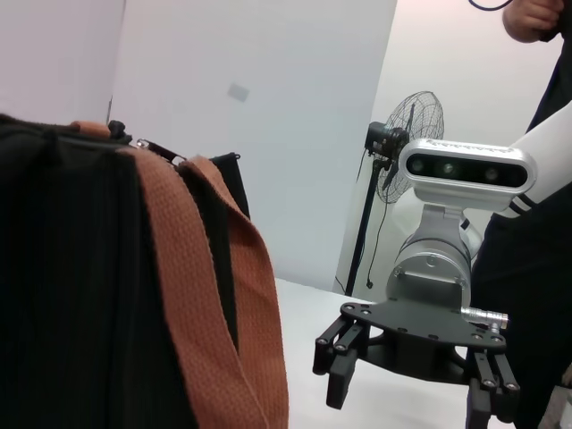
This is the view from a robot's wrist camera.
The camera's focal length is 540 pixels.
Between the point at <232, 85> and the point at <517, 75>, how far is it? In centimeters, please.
185.4
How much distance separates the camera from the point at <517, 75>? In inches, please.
90.3
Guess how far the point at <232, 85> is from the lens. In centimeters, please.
82.3
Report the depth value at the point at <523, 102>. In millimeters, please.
2312
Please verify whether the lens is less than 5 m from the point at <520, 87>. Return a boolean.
true
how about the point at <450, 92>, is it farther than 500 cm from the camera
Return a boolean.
false
